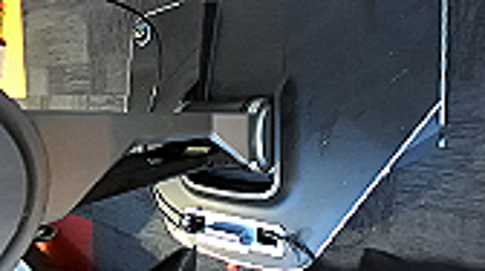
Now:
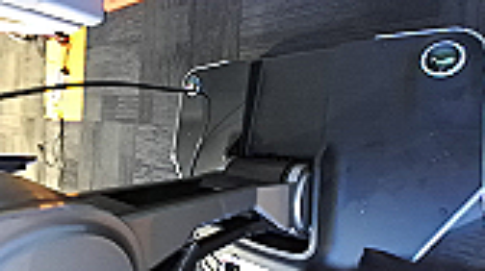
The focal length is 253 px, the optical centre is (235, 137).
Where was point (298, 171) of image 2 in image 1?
[258, 104]
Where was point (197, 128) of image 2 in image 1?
[151, 80]
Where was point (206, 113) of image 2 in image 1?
[158, 61]
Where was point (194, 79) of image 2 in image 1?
[145, 27]
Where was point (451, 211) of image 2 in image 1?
[411, 128]
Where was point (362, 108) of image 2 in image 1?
[322, 35]
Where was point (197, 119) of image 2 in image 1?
[150, 70]
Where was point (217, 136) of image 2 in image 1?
[173, 86]
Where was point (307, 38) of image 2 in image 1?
out of view
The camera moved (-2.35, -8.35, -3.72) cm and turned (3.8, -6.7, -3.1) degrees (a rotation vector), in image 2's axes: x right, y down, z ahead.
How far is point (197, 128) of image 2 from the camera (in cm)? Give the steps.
Same point in image 1: (151, 80)
Lens distortion: small
Without the rotation = (151, 80) rotated by (-3.8, 6.7, 3.1) degrees = (186, 95)
Disparity in y = 95 - 128 = -33 px
Pixels from centre = 95 - 137 = -42 px
Depth = (focal length × move down - pixels from centre × move ahead) / disparity = (253 × (-8.35) - (-42) × (-3.72)) / (-33) = (-2112.55 - 156.24) / (-33) = -2268.79 / (-33) = 68.8 cm
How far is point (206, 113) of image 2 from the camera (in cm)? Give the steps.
Same point in image 1: (158, 61)
Lens distortion: small
Without the rotation = (158, 61) rotated by (-3.8, 6.7, 3.1) degrees = (194, 78)
Disparity in y = 78 - 113 = -35 px
Pixels from centre = 78 - 137 = -59 px
Depth = (focal length × move down - pixels from centre × move ahead) / disparity = (253 × (-8.35) - (-59) × (-3.72)) / (-35) = (-2112.55 - 219.48) / (-35) = -2332.03 / (-35) = 66.6 cm
